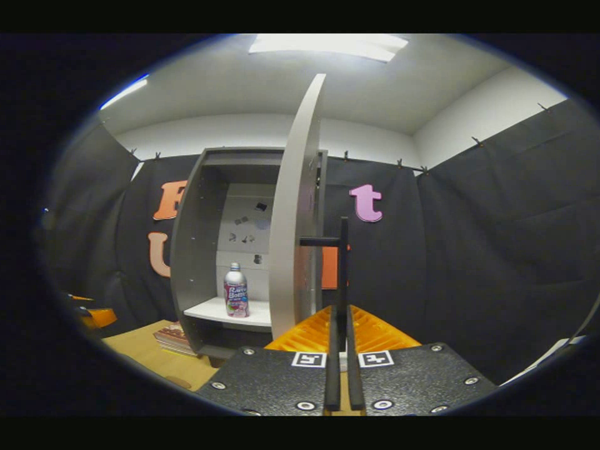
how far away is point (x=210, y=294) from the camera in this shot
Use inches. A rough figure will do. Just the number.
29
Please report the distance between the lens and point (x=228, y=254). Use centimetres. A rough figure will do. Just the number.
88
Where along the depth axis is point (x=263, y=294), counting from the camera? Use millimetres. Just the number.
848
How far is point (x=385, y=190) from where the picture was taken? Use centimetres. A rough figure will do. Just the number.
110
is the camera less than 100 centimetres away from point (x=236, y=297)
yes
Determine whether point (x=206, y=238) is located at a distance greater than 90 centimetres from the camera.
no
